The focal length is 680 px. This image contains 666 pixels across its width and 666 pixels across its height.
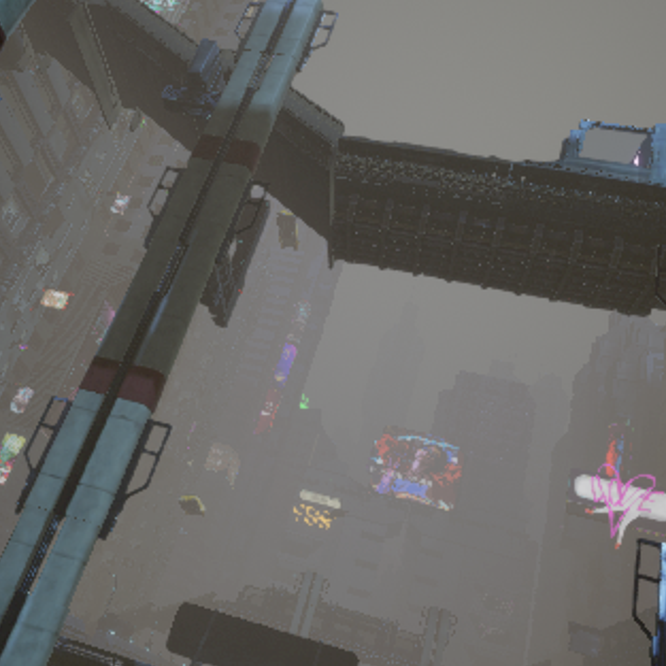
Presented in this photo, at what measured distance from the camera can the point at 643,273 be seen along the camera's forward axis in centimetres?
2386

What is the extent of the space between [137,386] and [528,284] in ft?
48.0

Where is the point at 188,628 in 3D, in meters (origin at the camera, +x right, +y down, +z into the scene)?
(-6.10, 12.39, 26.98)

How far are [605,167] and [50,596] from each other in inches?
854

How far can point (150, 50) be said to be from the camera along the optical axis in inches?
1124

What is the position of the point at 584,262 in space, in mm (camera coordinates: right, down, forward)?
(8424, -2232, 24141)

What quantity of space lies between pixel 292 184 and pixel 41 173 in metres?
33.2

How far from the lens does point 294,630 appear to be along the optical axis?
7067 centimetres

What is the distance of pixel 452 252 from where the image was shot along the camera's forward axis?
82.8 ft

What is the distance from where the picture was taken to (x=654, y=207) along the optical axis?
921 inches

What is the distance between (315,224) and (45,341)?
40670 millimetres

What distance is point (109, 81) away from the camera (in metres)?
33.3

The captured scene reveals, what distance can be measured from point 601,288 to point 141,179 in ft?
185

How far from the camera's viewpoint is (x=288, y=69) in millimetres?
25421

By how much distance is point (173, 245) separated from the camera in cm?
2119

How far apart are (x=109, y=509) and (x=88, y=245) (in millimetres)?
52311

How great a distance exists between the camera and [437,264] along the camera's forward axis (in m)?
25.9

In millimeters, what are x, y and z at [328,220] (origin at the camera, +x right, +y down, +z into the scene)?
(-299, -4157, 26572)
